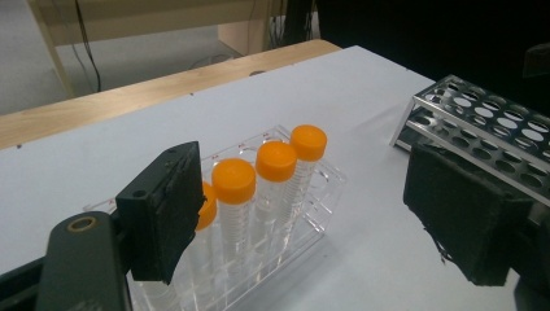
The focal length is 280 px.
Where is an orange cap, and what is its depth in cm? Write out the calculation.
Location: (234, 174)
Edges: (233, 158), (233, 204)
Size in pixels = 204 - 158 = 46 px
Actual size: about 2.2 cm
Depth = focal length * actual size / size in pixels = 280 * 2.2 / 46 = 13.4 cm
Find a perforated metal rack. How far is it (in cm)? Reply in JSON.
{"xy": [459, 117], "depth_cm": 28.8}
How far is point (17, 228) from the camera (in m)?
0.227
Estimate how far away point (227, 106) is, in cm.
38.6
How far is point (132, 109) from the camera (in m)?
0.395
